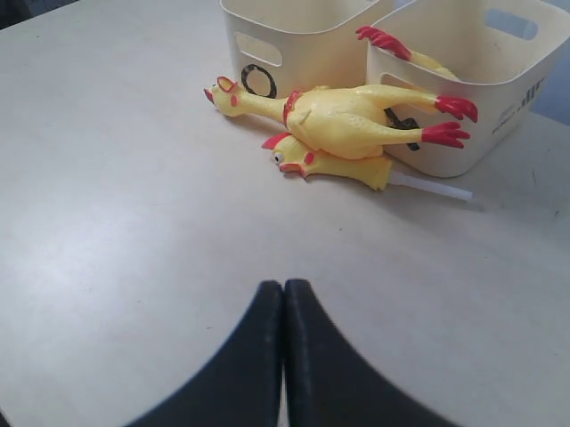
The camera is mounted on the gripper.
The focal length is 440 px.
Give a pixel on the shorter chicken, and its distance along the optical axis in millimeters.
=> (329, 166), 540 mm
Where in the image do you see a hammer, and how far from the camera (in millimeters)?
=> Can't see any hammer.
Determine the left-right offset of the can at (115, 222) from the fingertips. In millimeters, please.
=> Not in the image.
